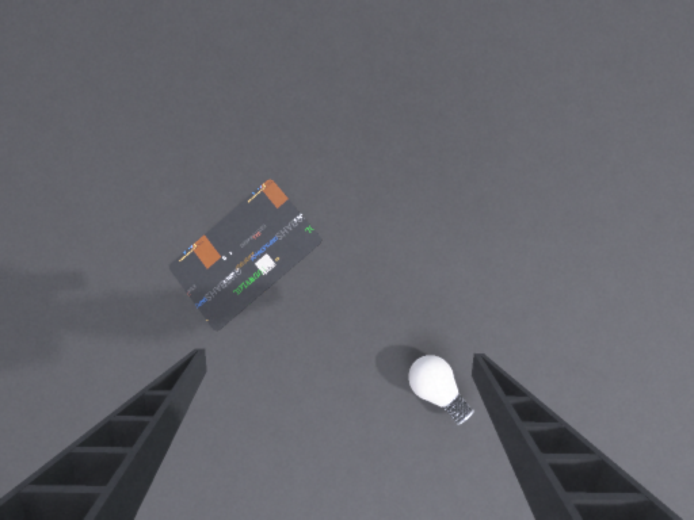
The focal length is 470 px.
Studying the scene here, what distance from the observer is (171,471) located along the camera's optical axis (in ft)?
0.901

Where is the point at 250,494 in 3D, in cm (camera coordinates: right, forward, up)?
(-5.5, 26.5, -13.3)

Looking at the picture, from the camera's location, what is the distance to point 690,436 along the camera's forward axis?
23.2 cm

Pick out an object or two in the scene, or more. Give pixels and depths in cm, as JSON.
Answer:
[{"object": "bulb", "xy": [438, 386], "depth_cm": 23.6}, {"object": "card", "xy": [244, 255], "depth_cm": 28.8}]

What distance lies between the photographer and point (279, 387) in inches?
10.70

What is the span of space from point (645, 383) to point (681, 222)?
0.287ft

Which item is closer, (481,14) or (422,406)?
(422,406)

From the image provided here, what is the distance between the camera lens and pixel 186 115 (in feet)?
1.025

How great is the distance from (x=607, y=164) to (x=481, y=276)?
0.094m

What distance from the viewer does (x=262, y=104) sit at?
0.998ft

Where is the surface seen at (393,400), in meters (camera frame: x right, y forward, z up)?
(0.026, 0.260, -0.078)

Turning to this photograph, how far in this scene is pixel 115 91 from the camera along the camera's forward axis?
325 millimetres

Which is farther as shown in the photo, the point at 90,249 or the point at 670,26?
the point at 90,249

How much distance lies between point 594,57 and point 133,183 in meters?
0.296

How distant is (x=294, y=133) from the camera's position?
297mm

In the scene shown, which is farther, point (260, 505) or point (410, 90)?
point (410, 90)

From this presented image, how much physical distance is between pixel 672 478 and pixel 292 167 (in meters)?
0.264

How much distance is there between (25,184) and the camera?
0.326 meters
